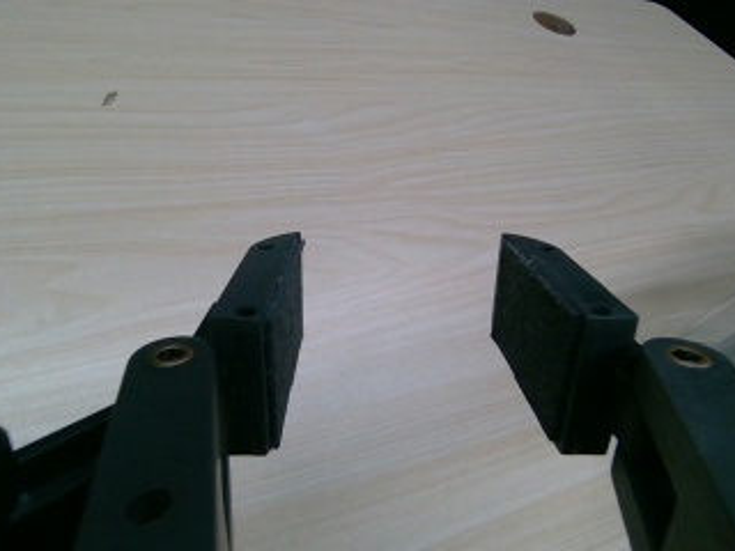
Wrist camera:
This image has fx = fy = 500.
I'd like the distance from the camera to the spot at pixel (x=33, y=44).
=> Approximately 307mm.
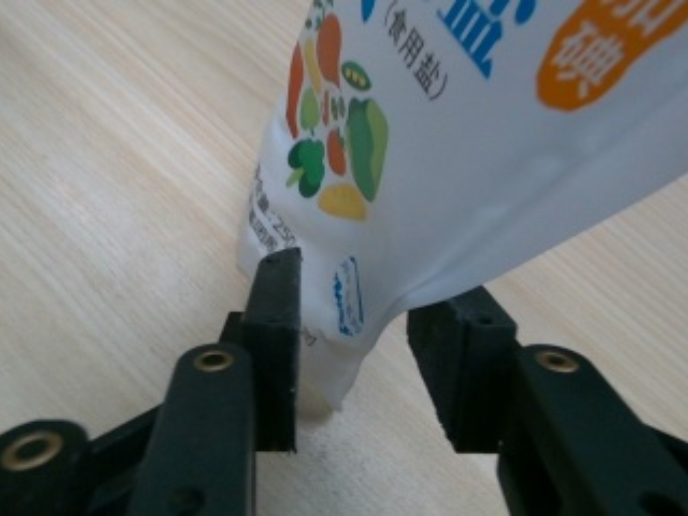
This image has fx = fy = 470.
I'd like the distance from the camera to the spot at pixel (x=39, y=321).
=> Approximately 115mm.
